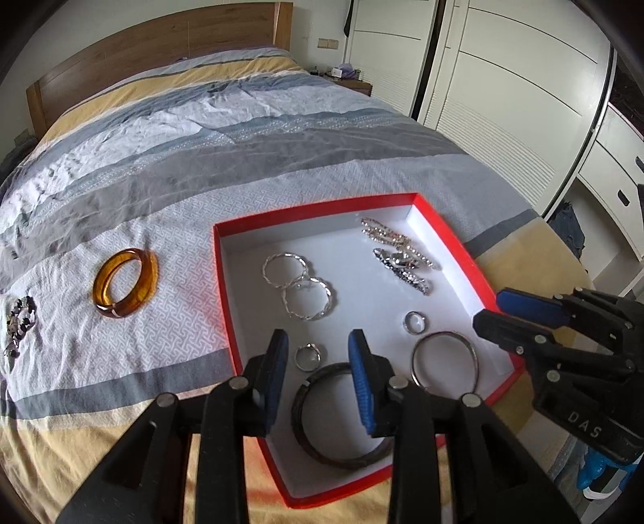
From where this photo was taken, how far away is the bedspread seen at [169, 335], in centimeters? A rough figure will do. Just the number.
16

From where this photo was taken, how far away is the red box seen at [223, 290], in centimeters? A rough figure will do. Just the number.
16

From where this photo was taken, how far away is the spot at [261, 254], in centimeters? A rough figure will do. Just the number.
21

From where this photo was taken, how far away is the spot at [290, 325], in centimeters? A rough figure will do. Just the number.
18

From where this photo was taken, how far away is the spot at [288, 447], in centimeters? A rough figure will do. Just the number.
13

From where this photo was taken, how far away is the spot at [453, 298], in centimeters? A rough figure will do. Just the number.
21

